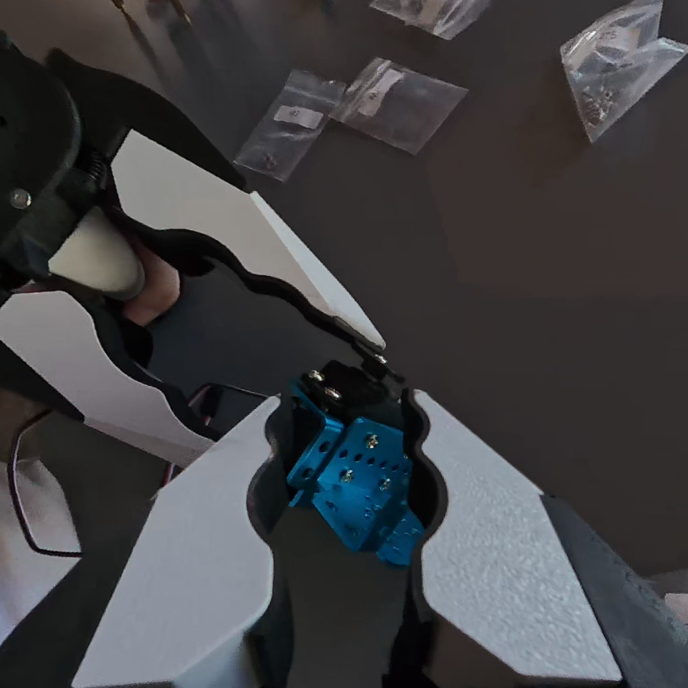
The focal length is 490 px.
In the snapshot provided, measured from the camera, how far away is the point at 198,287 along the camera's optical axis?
10.61 inches

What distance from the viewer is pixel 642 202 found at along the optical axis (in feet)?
0.69

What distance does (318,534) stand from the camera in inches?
7.24

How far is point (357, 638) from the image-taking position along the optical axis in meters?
0.16

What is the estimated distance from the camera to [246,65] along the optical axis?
0.34 meters

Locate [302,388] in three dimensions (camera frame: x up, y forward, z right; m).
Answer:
(-0.015, 0.153, -0.013)

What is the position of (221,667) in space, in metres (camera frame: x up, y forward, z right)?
(-0.044, 0.059, -0.017)

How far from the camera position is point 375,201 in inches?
10.06

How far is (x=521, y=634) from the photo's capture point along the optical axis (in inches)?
2.41

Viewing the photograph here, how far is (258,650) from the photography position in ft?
0.21

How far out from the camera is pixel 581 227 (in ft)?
0.70

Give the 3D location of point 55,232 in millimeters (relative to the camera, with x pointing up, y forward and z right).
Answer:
(33, 170, -93)
